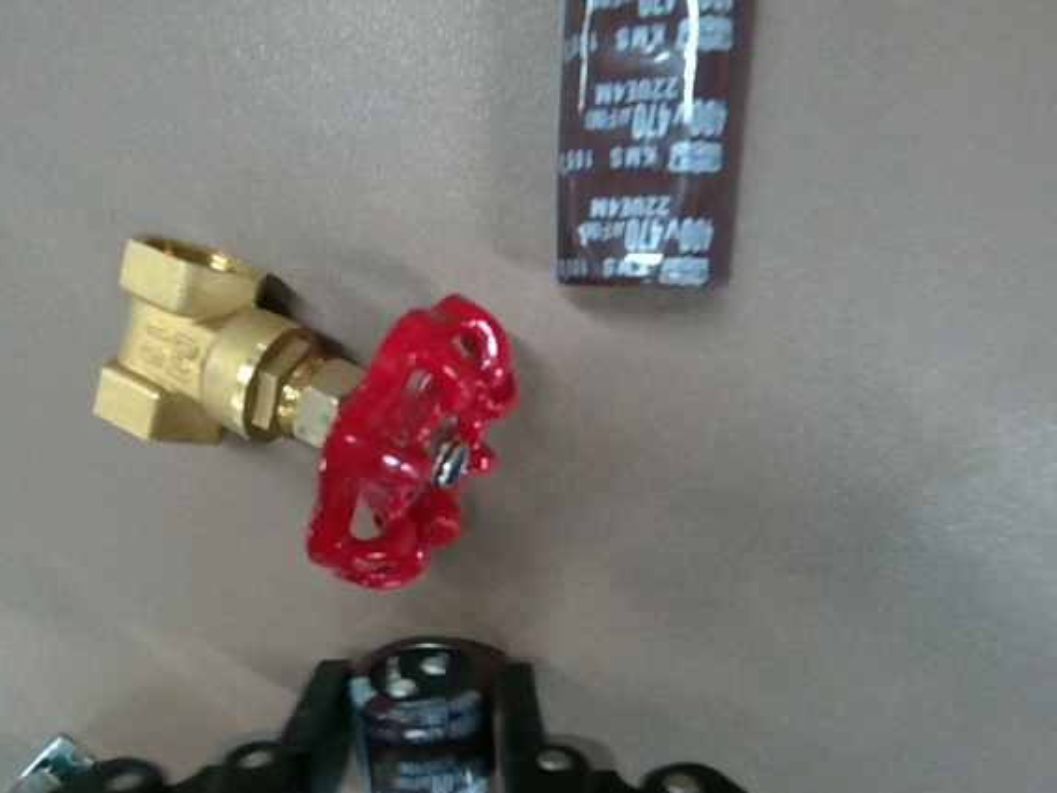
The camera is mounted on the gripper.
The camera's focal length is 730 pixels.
Next: overall length of the red handle.
~1.9 inches
How far is the brown electrolytic capacitor at (657, 69) from where the picture was taken?
~4.1 inches
